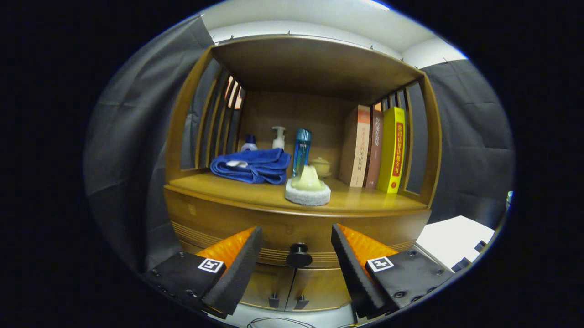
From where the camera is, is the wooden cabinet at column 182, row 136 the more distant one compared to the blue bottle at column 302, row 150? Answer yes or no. no
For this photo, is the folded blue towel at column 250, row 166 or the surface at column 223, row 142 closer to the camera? In the comparison between the folded blue towel at column 250, row 166 and the surface at column 223, row 142, the closer to the camera is the folded blue towel at column 250, row 166.
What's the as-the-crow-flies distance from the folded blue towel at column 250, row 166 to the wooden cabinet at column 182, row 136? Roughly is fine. The direct distance between the folded blue towel at column 250, row 166 and the wooden cabinet at column 182, row 136 works out to 18 centimetres.
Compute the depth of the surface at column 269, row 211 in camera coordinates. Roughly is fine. Measured from the camera, the surface at column 269, row 211 is 21 centimetres away.
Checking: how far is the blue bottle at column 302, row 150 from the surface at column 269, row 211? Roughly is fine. As the crow flies, the blue bottle at column 302, row 150 to the surface at column 269, row 211 is 35 centimetres.
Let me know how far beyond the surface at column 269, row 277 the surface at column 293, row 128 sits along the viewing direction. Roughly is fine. The surface at column 293, row 128 is farther from the camera than the surface at column 269, row 277 by 36 centimetres.
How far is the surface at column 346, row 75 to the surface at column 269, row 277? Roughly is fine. The Euclidean distance from the surface at column 346, row 75 to the surface at column 269, row 277 measures 64 centimetres.
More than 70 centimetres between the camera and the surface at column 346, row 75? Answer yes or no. no
